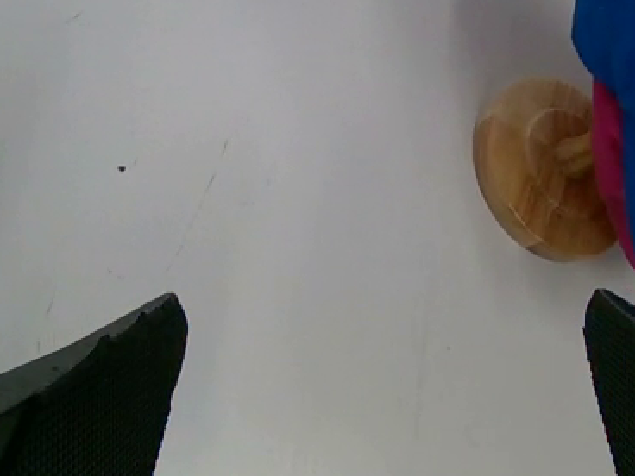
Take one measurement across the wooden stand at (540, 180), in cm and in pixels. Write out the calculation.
Actual span ≈ 15.3 cm
Edge pixels: (521, 80), (556, 261)
Apparent span = sqrt((556 - 521)^2 + (261 - 80)^2) = 184 px
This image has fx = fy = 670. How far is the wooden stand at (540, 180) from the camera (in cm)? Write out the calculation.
Depth = focal length * actual span / apparent span = 670 * 15.3 / 184 = 55.7 cm
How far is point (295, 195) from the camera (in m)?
0.44
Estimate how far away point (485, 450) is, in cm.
45.6
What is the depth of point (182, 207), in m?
0.40
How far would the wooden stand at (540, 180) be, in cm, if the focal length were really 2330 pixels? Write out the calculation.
Depth = focal length * actual span / apparent span = 2330 * 15.3 / 184 = 193.7 cm
